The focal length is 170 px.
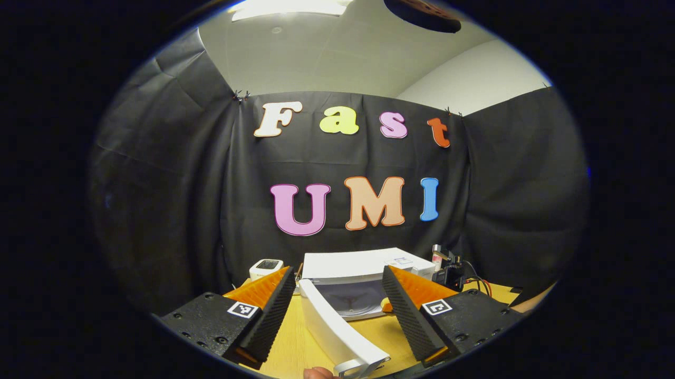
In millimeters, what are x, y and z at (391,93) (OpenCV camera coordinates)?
(869, -1781, 2119)

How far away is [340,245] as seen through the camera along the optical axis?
0.81 meters

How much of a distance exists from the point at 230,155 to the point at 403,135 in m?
1.04

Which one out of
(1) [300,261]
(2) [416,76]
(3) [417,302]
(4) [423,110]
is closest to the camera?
(3) [417,302]

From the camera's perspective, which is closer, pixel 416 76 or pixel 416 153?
pixel 416 153

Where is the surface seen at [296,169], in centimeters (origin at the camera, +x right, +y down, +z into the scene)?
(-20.4, -14.0, 84.3)

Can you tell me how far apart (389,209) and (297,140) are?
0.66 meters

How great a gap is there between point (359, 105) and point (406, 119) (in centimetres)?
33.9

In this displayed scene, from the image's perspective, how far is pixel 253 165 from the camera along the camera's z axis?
2.692ft

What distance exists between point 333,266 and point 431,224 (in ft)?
2.37

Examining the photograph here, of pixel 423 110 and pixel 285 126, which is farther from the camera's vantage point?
pixel 423 110

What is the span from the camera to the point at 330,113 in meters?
0.93

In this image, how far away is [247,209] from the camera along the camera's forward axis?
2.542ft

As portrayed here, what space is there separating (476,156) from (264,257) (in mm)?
1596

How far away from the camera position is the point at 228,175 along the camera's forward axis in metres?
0.76

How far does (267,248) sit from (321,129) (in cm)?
79.6

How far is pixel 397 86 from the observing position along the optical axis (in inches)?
75.30

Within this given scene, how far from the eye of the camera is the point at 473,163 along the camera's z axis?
3.103ft

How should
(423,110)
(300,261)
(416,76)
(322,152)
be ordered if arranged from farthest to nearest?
1. (416,76)
2. (423,110)
3. (322,152)
4. (300,261)

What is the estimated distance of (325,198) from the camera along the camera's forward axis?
83.1 centimetres

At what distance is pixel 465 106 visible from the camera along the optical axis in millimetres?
1216

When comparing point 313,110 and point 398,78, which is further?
point 398,78

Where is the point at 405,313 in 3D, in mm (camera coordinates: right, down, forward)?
(44, 87, 74)
